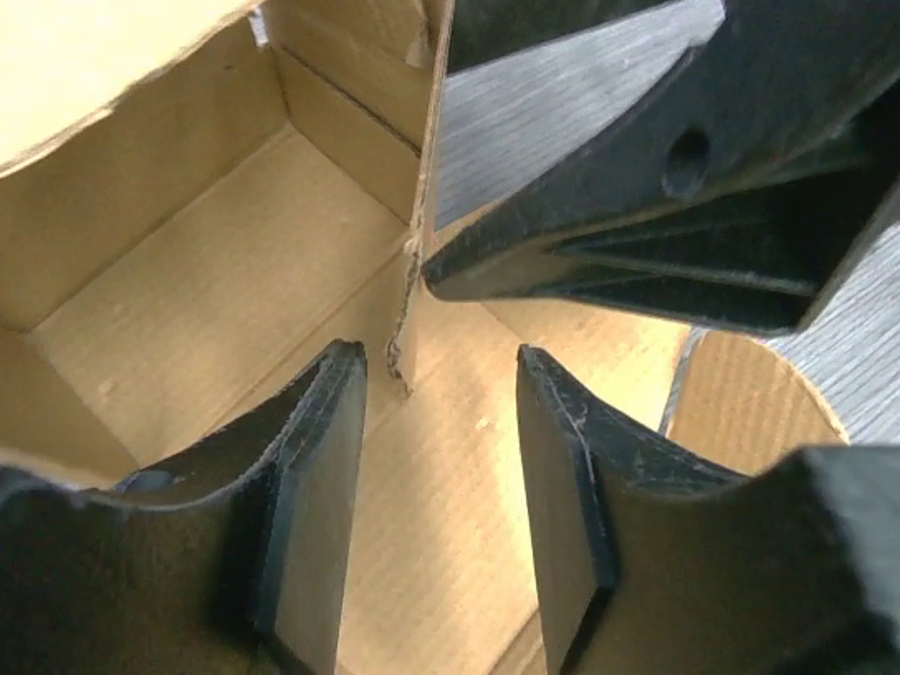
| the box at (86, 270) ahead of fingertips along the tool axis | 4.2 cm |
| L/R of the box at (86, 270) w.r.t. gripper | left |
